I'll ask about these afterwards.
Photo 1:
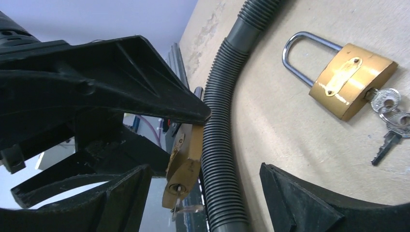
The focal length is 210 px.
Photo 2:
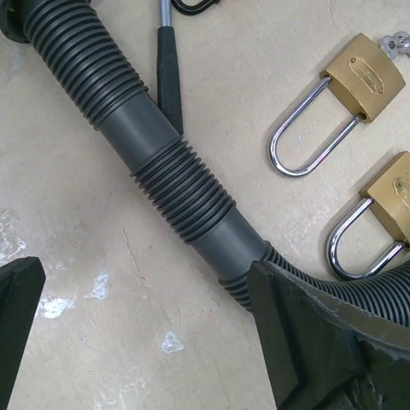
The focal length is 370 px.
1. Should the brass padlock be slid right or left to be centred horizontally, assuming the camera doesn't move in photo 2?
Left
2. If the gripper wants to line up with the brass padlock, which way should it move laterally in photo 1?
Right
